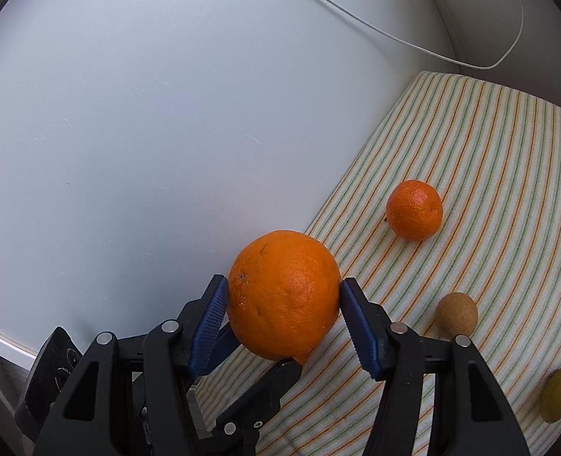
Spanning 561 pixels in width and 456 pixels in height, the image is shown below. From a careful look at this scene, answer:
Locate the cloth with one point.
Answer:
[489, 153]

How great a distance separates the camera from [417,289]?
116mm

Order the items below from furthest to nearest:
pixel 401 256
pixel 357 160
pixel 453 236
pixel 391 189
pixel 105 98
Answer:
pixel 357 160 → pixel 391 189 → pixel 401 256 → pixel 453 236 → pixel 105 98

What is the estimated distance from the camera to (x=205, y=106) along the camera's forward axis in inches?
4.37

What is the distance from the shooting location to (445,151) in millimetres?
129

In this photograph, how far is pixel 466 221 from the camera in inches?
4.21

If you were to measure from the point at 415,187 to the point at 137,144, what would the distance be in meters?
0.152

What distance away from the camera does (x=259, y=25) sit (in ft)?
0.321

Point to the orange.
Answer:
(284, 294)

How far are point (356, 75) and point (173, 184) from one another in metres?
0.151

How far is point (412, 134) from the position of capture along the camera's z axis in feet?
0.505

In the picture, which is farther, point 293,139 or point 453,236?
point 293,139

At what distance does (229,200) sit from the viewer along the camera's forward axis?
0.146 metres

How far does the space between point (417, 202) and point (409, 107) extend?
0.115 meters

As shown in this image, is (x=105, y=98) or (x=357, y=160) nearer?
(x=105, y=98)

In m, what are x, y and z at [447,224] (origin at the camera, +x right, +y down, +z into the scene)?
(0.101, -0.001, 0.115)

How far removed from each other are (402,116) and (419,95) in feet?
0.104

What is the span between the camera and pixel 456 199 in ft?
0.378

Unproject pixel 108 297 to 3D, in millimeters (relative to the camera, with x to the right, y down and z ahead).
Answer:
(-124, 51, 130)
